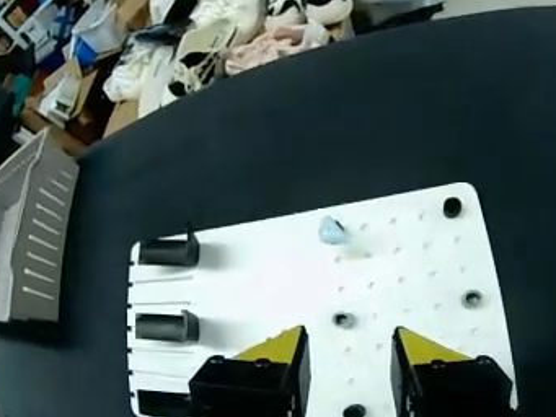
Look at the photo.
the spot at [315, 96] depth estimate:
11.8 inches
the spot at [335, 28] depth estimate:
26.8 inches
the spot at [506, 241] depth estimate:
7.4 inches
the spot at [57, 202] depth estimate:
15.4 inches
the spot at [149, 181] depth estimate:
13.8 inches
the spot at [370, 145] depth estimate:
10.1 inches
